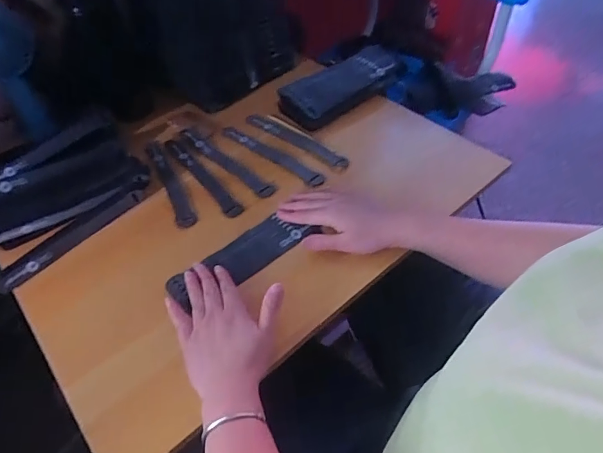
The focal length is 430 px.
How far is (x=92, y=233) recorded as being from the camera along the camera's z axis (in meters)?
0.569

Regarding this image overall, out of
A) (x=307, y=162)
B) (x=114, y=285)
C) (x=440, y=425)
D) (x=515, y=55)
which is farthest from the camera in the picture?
(x=515, y=55)

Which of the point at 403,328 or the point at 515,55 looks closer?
the point at 403,328

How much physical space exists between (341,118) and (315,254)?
354mm

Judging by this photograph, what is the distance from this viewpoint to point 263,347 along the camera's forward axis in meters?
0.419

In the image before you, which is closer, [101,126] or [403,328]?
[403,328]

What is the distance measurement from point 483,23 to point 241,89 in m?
1.762

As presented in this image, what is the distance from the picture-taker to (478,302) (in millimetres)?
563

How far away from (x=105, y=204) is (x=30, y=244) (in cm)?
10.6

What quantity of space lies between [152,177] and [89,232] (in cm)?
11.0

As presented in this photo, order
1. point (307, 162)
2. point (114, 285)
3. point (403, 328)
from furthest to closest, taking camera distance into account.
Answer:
1. point (307, 162)
2. point (403, 328)
3. point (114, 285)

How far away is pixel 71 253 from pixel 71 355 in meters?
0.146

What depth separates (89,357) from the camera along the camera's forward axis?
17.86 inches

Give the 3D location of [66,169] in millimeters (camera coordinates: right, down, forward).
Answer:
(-316, -77, 577)

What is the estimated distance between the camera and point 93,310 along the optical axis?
0.500 meters

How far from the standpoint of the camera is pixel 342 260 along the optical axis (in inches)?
20.31

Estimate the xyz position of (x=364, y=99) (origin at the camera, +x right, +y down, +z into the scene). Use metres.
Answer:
(0.120, -0.241, 0.815)

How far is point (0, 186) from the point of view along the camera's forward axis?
0.573 meters

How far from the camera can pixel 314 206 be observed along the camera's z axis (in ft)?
1.771

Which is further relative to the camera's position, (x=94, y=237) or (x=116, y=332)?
(x=94, y=237)

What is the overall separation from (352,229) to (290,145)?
22.7 centimetres

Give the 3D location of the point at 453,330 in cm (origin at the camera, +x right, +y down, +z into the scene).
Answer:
(20.1, 13.8, 56.8)

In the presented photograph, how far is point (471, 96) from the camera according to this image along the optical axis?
1.049m
